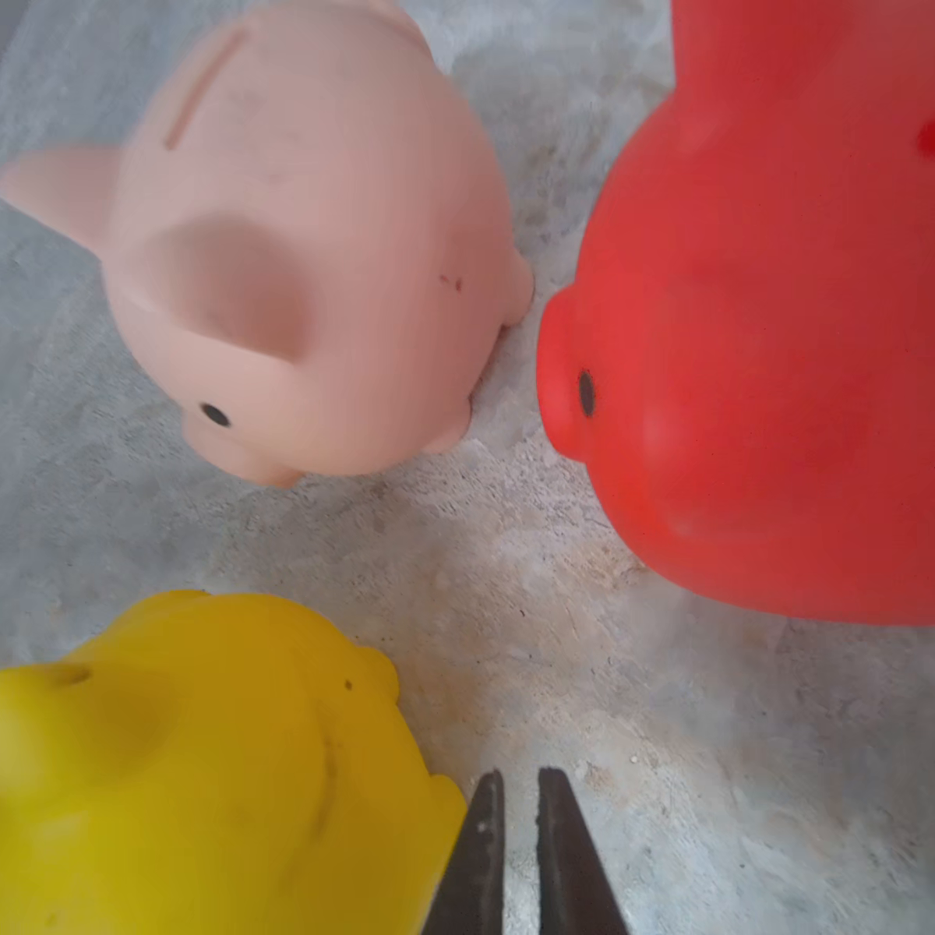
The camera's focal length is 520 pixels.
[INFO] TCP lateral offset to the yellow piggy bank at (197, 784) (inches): 2.5 left
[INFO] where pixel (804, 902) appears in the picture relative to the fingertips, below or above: below
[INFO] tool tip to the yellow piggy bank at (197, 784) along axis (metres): 0.006
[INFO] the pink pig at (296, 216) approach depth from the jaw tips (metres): 0.064
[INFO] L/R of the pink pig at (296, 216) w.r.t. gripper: left
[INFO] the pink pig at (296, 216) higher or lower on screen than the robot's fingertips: higher
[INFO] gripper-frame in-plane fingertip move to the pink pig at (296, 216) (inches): 2.0 left, 3.4 up
